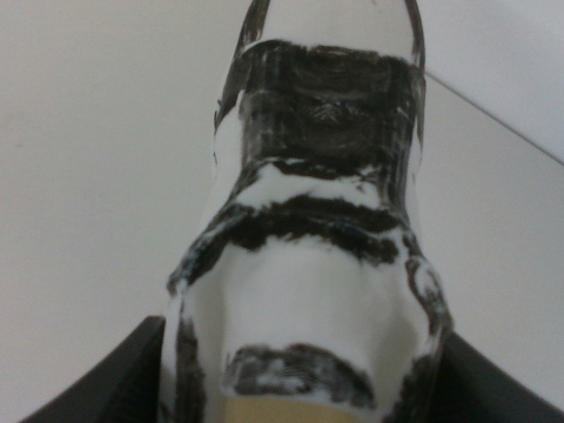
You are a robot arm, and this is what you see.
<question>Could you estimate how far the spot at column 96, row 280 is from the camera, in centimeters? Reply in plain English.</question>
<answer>The camera is separated from the spot at column 96, row 280 by 22.7 centimeters.</answer>
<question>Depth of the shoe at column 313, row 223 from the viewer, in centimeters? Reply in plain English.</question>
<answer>Relative to the camera, the shoe at column 313, row 223 sits at a depth of 8.7 centimeters.</answer>
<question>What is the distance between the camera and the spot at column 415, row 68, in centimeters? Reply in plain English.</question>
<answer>The spot at column 415, row 68 is at a depth of 25.8 centimeters.</answer>
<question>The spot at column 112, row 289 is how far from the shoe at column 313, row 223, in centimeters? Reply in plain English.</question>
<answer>In the real scene, the shoe at column 313, row 223 and the spot at column 112, row 289 are separated by 16.2 centimeters, point to point.</answer>
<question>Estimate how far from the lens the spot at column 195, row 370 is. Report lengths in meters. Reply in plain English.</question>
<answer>In camera coordinates, the spot at column 195, row 370 has a depth of 0.083 meters.</answer>
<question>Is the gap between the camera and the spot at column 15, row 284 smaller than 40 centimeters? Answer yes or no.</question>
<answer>Yes.</answer>
